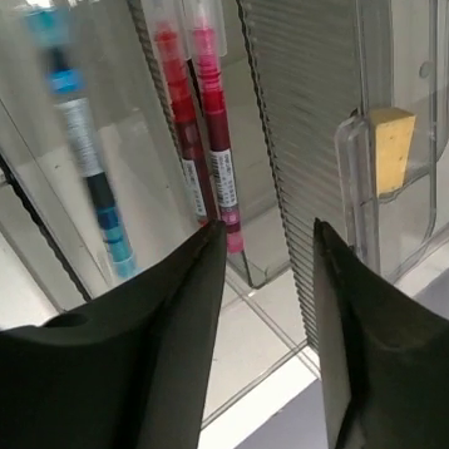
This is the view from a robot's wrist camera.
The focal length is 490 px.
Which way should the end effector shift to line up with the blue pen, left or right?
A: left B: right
A: left
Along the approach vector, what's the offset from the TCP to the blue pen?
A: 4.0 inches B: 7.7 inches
A: 4.0 inches
